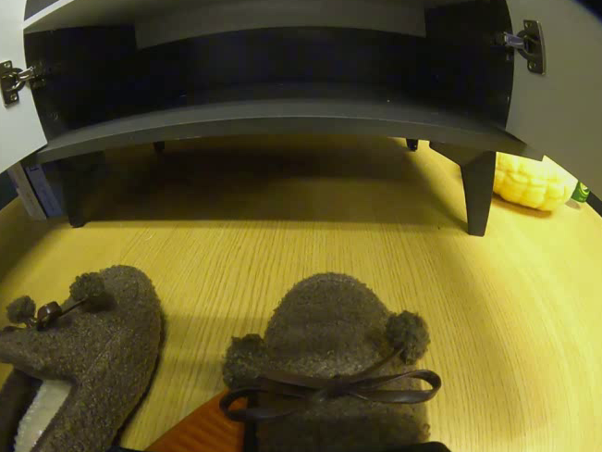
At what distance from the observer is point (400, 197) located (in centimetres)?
35.3

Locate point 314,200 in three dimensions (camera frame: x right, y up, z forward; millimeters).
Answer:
(17, 34, 344)

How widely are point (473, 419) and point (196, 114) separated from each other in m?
0.342

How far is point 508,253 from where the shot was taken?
26.5cm

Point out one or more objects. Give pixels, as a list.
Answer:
- yellow wooden desk (556, 320)

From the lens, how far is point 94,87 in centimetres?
29.9

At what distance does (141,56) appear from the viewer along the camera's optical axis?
1.275 ft

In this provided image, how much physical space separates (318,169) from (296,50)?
0.748ft

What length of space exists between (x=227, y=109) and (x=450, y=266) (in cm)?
25.8

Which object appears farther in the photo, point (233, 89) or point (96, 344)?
point (233, 89)

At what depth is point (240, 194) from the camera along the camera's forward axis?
358 millimetres

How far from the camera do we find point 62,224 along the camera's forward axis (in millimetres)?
313

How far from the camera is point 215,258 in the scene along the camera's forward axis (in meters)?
0.259

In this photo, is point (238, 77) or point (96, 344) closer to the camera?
point (96, 344)

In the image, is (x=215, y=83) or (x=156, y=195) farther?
(x=215, y=83)

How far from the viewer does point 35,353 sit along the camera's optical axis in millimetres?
83

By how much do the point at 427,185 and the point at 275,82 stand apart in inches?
10.92

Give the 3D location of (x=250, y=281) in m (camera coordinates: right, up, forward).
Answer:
(-0.042, -0.051, 0.237)
